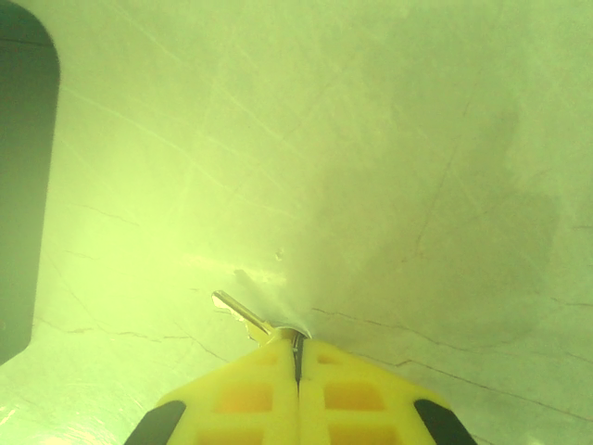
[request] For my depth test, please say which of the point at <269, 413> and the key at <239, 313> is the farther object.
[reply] key at <239, 313>
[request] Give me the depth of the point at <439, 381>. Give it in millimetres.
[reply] 86
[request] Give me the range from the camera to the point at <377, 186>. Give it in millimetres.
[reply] 74
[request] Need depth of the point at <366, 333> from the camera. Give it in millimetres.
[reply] 88
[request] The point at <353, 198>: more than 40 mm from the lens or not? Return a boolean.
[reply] True
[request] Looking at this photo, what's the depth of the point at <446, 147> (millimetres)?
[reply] 68
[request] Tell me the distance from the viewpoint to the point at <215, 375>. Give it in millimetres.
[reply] 73
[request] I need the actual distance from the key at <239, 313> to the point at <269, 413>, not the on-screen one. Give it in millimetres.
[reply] 39
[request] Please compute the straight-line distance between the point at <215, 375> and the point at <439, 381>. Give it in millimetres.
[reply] 53
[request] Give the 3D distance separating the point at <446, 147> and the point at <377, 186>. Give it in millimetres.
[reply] 15
